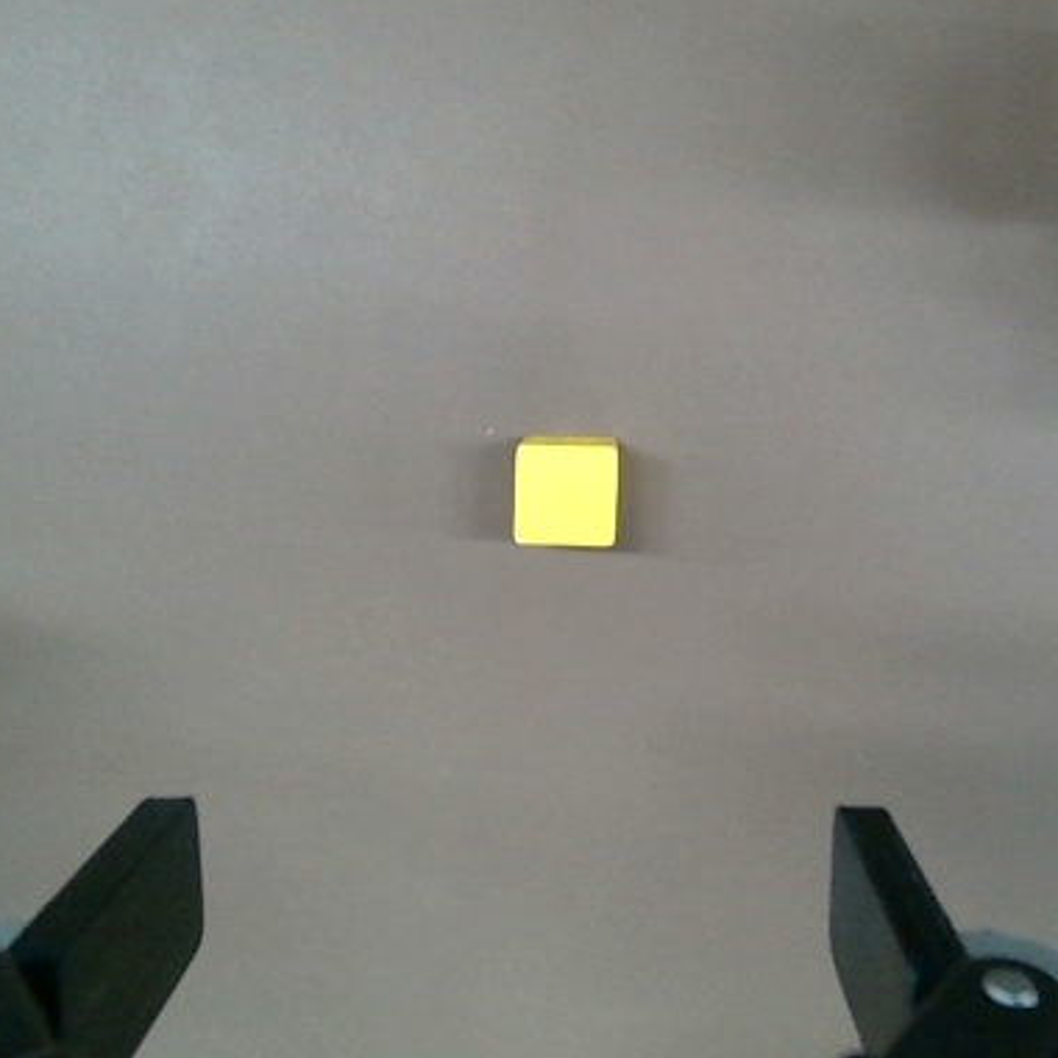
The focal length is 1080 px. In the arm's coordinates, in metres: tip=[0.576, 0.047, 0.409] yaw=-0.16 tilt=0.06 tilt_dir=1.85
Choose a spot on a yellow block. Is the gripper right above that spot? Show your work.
Yellow block: pixel (569, 477)
Where the gripper would land: (588, 519)
Error right in the image ≈ -0.008 m
Error up in the image ≈ 0.021 m
Image right, in the arm's axes = (cos(yaw), sin(yaw)) = (cos(-0.16), sin(-0.16)) = (0.987, -0.159)
Image up, in the arm's axes = (-sin(yaw), cos(yaw)) = (0.159, 0.987)
Move = error right * image right + error up * image up = -0.008 * (0.987, -0.159) + 0.021 * (0.159, 0.987) = (-0.005, 0.022) m
Goal = tip + move = (0.576, 0.047) + (-0.005, 0.022) = (0.571, 0.069) m
Distance to move = sqrt((-0.005)^2 + 0.022^2) = 0.023 m
Lined up (within 0.02 m)? 0.023 >= 0.02, so no
